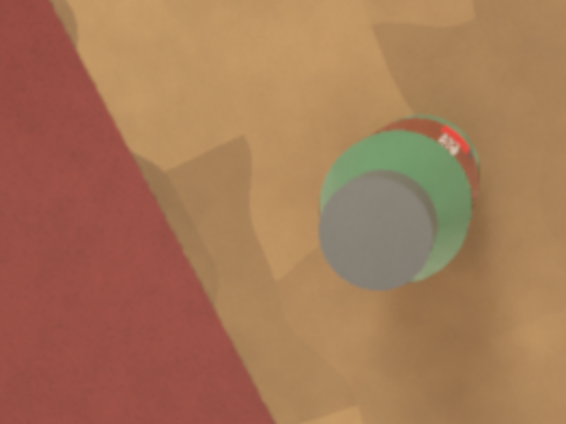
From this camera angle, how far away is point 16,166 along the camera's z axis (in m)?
1.34

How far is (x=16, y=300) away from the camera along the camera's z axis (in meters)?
1.40

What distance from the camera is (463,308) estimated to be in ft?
0.94

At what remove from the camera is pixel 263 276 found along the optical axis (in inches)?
12.17

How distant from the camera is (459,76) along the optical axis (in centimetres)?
26.9

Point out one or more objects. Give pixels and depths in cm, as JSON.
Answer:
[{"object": "bottle", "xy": [399, 203], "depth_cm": 18.3}]
